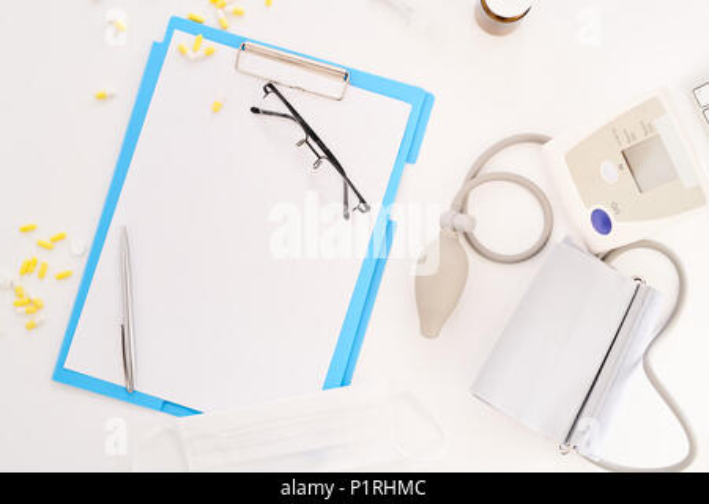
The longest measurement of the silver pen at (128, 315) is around 138 mm.
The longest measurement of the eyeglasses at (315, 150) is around 135 mm.
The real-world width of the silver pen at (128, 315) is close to 8 mm.
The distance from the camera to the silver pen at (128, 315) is 676 mm.
